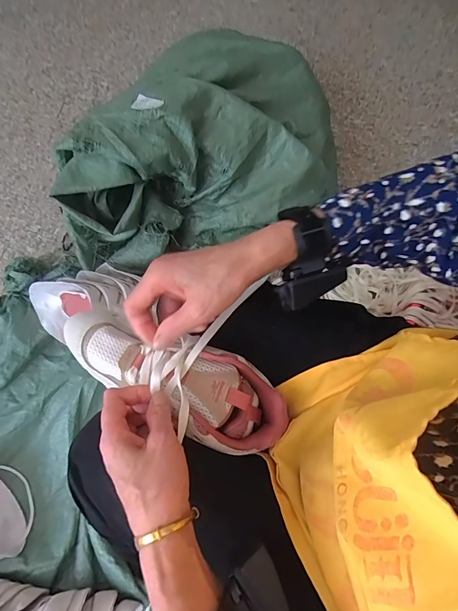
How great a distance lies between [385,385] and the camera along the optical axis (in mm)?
281

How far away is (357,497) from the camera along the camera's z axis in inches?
10.22

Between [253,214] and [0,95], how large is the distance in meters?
0.932

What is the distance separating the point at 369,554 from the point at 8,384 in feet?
2.573

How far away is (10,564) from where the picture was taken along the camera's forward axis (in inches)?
25.29

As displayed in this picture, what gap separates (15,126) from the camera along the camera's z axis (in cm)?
108.2

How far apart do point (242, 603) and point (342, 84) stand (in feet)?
3.915

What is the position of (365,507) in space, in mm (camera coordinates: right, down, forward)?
(95, 141, 250)

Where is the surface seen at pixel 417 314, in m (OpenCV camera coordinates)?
(0.384, 0.018, 0.734)

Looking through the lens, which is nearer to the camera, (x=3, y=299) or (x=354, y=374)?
(x=354, y=374)

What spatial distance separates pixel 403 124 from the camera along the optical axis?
38.77 inches

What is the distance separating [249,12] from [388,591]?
1581 millimetres

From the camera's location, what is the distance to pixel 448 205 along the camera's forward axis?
0.318 meters

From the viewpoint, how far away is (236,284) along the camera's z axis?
31.4cm

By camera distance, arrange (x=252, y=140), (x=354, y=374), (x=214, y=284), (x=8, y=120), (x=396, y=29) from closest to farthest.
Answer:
(x=214, y=284), (x=354, y=374), (x=252, y=140), (x=396, y=29), (x=8, y=120)

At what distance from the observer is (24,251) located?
0.919 metres

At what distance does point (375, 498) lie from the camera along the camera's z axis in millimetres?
248

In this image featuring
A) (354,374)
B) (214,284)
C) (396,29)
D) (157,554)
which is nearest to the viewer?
(157,554)

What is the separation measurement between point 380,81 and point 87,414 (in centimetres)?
114.2

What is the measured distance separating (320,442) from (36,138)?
1.152m

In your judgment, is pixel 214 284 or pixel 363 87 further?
pixel 363 87

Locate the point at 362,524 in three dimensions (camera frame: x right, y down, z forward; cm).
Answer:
(9.1, 14.9, 24.6)

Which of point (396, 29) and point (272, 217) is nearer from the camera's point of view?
point (272, 217)
